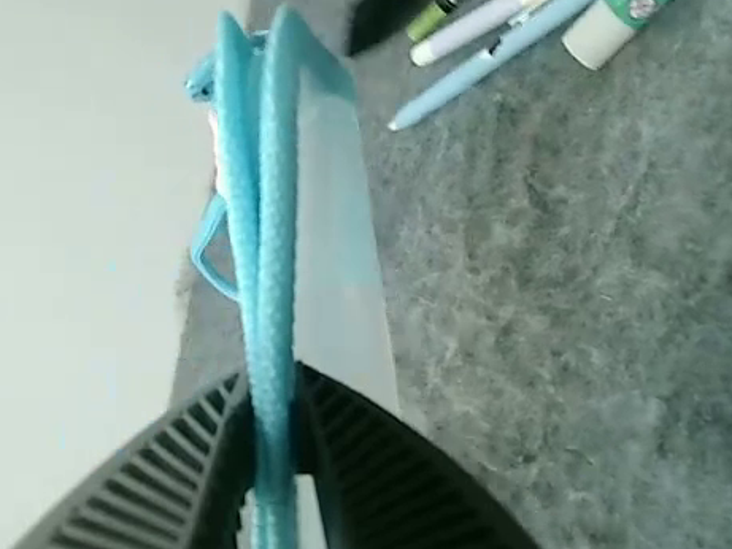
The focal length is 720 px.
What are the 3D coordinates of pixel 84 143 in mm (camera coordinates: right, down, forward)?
(-215, -100, 535)

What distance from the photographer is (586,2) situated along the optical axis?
0.977 feet

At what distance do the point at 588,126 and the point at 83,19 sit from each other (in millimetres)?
404

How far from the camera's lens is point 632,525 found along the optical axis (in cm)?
25.7

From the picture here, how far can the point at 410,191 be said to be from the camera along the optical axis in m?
0.363

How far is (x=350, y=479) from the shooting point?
10.2 cm

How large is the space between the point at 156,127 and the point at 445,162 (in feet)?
1.001

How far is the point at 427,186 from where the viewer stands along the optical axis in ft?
1.161

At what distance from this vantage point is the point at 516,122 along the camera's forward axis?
0.321m

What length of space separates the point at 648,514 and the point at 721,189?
114 millimetres

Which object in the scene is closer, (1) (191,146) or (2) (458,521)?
(2) (458,521)

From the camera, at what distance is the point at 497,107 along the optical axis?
0.329 metres

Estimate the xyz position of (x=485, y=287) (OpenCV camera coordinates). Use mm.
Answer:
(52, 6, 320)

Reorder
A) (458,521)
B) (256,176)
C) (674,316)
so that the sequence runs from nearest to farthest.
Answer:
1. (458,521)
2. (256,176)
3. (674,316)

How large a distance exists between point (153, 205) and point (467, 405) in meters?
0.350

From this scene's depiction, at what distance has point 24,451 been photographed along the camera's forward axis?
536mm

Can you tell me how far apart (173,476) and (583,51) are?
259 millimetres

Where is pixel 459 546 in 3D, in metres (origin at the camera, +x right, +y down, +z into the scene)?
(0.011, 0.033, 0.089)

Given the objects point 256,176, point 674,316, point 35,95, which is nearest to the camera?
point 256,176

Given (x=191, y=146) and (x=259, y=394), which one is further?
(x=191, y=146)

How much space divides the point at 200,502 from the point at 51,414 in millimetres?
510

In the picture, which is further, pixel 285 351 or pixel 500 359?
pixel 500 359

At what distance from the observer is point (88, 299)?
550 millimetres
